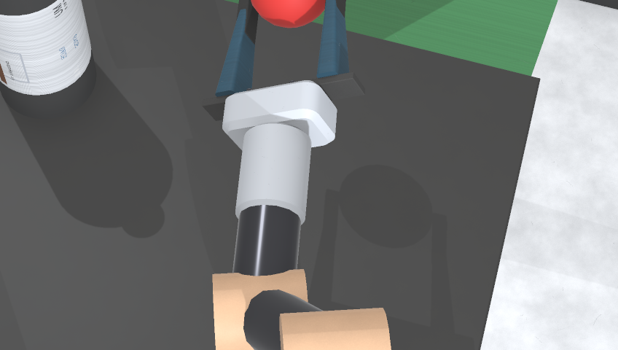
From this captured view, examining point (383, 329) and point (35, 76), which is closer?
point (383, 329)

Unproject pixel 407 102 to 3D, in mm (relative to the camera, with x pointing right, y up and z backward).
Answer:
(89, 66, -1109)

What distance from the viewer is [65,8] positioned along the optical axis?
3.205 feet

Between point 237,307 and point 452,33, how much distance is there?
743 mm

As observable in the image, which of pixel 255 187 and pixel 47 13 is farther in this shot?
pixel 47 13

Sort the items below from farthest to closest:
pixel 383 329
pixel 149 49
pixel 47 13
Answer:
pixel 149 49 > pixel 47 13 > pixel 383 329

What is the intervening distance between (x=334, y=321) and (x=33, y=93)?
0.46 metres

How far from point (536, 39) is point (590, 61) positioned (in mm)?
502

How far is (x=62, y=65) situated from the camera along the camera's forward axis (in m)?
1.03

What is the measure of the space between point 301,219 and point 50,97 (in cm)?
33.0

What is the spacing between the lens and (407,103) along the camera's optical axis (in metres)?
1.11

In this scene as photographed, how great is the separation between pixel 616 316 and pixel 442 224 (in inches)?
28.05

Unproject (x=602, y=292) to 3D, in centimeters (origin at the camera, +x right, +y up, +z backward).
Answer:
(40.8, -16.3, -169.1)

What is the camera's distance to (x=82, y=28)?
102.9 centimetres

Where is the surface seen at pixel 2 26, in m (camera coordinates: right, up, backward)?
(-0.243, 0.118, -0.966)

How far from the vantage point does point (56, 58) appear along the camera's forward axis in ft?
3.33

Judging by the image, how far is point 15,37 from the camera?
977 mm

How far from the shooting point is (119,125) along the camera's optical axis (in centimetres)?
108.6

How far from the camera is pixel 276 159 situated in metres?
0.83

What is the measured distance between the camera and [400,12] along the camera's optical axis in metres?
1.43

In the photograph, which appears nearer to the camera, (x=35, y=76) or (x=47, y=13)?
(x=47, y=13)

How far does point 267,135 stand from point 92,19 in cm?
36.8

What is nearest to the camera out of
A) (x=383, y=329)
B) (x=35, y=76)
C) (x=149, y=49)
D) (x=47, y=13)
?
(x=383, y=329)
